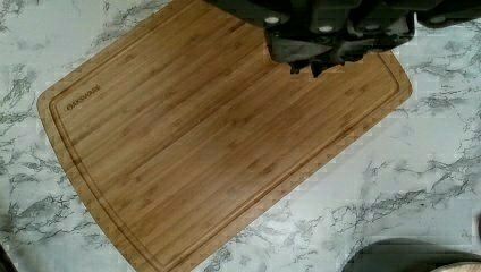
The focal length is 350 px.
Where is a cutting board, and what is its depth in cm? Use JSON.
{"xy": [216, 147], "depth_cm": 43.2}
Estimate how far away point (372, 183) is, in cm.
43.0
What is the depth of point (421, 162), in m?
0.43
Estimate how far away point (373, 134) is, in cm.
44.2
